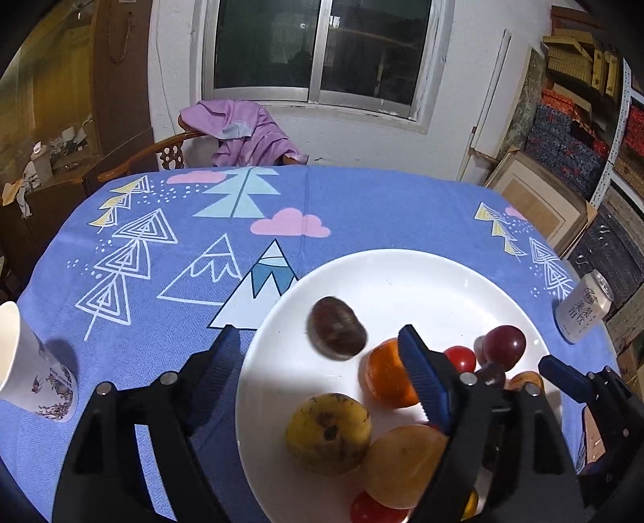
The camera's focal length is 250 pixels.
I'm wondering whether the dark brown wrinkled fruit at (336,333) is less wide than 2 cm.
No
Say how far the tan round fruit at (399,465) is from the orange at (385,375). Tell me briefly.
About 5.8 cm.
